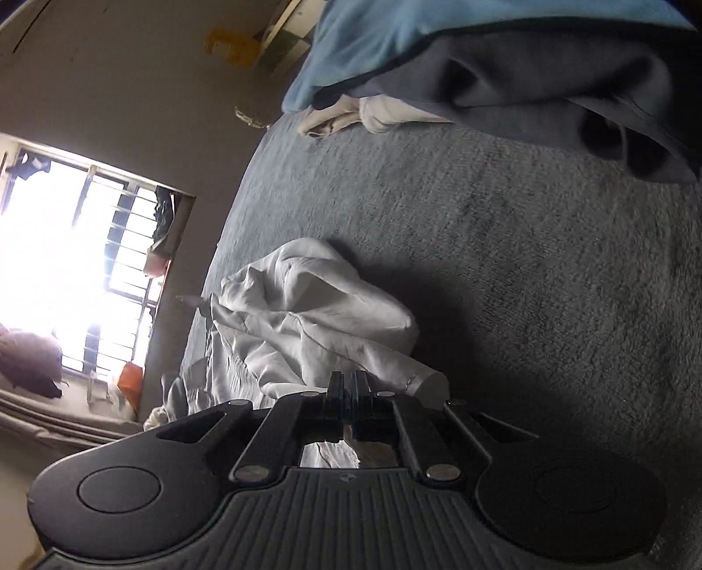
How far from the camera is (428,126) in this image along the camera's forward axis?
0.738 ft

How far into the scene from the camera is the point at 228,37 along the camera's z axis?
1.077 metres

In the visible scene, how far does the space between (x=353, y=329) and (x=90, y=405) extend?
2.573 metres

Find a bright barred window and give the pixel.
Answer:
[66, 262]

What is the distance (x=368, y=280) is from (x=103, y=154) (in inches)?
68.58

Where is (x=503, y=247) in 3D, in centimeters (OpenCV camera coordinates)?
(7.5, -2.7, 14.6)

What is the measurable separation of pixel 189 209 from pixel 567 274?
1.786 m

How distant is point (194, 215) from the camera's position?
1.523 metres

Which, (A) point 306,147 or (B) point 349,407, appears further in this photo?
(A) point 306,147

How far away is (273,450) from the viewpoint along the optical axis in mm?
64

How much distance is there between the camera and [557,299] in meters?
0.115

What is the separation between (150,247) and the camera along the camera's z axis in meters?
1.704

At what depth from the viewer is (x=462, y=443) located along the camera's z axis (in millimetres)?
74

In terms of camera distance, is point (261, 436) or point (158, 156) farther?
point (158, 156)

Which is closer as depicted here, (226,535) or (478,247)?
(226,535)

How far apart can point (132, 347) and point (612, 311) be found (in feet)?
9.035

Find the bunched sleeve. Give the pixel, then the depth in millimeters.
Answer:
[306, 324], 187 millimeters

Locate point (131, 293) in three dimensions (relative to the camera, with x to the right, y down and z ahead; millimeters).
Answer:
(-1631, -62, 2082)

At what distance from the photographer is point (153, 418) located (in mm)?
907
